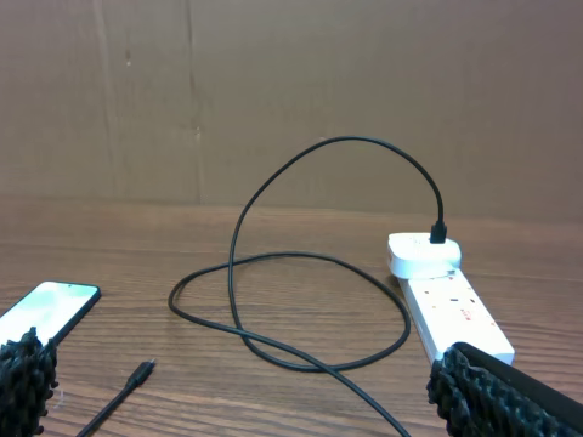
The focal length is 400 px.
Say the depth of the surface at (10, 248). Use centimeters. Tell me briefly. The camera sees the surface at (10, 248) at a depth of 49.2 centimeters.
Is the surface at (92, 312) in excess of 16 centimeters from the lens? yes
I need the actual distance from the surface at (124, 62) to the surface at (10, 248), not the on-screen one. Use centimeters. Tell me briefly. Between the surface at (124, 62) and the surface at (10, 248), the distance is 30.9 centimeters.
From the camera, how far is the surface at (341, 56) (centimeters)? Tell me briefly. From where the picture was taken, the surface at (341, 56) is about 54.3 centimeters away.
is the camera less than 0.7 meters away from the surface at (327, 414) yes
